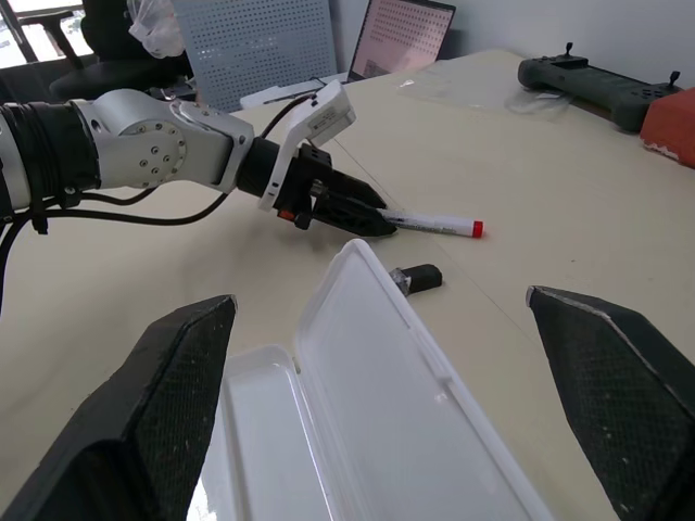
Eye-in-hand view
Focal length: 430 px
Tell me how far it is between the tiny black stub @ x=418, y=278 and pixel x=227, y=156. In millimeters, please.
The distance is about 188 mm.
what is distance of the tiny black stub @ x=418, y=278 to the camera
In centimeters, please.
Somewhere near 33.9 cm.
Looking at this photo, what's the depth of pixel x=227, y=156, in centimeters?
About 35.9 cm.
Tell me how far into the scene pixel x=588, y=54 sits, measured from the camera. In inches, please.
The depth is 27.9 in.
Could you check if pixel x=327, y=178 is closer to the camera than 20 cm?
no
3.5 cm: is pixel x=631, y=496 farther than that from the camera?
yes
